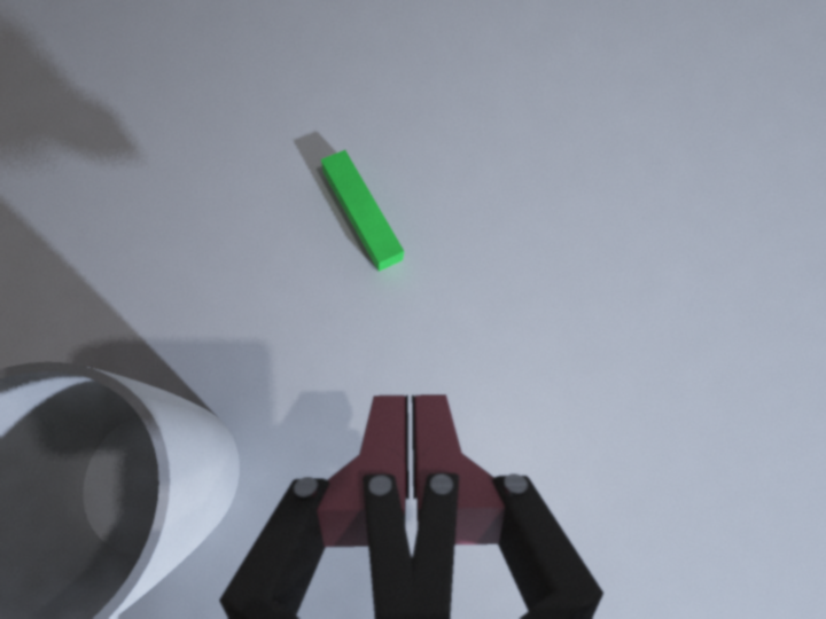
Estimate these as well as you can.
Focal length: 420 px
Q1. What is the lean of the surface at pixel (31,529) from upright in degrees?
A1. 5

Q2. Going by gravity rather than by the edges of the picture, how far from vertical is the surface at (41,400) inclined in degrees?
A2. 3

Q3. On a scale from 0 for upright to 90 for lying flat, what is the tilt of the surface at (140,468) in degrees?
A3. 90

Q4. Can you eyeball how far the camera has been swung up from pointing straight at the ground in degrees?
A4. 17

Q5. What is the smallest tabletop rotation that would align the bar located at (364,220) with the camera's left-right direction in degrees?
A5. 61

